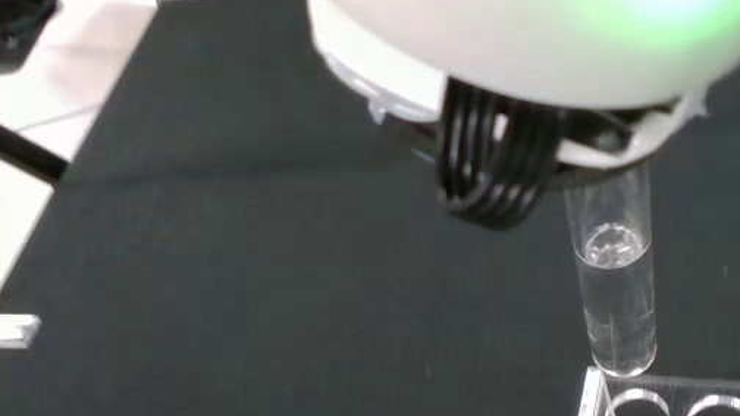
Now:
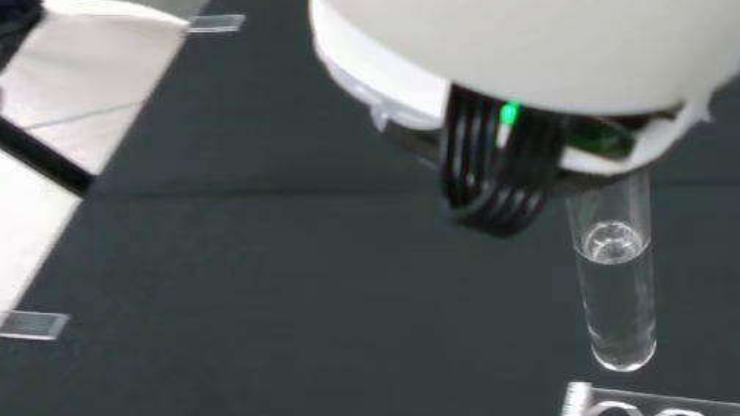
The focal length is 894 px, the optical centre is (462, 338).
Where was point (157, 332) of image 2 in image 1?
[132, 333]
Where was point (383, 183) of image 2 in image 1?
[376, 150]
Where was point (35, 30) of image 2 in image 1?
[50, 22]
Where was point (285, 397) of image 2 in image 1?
[270, 400]
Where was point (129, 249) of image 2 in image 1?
[103, 241]
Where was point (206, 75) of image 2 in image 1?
[185, 46]
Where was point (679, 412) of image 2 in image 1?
[716, 399]
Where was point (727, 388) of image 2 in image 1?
out of view
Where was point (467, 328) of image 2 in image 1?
[471, 311]
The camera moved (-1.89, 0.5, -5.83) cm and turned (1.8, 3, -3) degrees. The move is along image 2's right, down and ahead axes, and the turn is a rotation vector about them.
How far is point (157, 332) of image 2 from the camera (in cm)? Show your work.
Match in image 1: (132, 333)
Lens distortion: small
Corrected for the turn = (132, 333) rotated by (-1.8, -3, 3) degrees = (78, 342)
Disparity in x = 78 - 157 = -79 px
Pixels from centre = 78 - 462 = -384 px
Depth = (focal length * move right - pixels from centre * move ahead) / disparity = (894 * (-1.89) - (-384) * (-5.83)) / (-79) = (-1689.66 - 2238.72) / (-79) = -3928.38 / (-79) = 49.7 cm
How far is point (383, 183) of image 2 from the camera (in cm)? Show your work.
Match in image 1: (376, 150)
Lens distortion: small
Corrected for the turn = (376, 150) rotated by (-1.8, -3, 3) degrees = (338, 173)
Disparity in x = 338 - 383 = -45 px
Pixels from centre = 338 - 462 = -124 px
Depth = (focal length * move right - pixels from centre * move ahead) / disparity = (894 * (-1.89) - (-124) * (-5.83)) / (-45) = (-1689.66 - 722.92) / (-45) = -2412.58 / (-45) = 53.6 cm
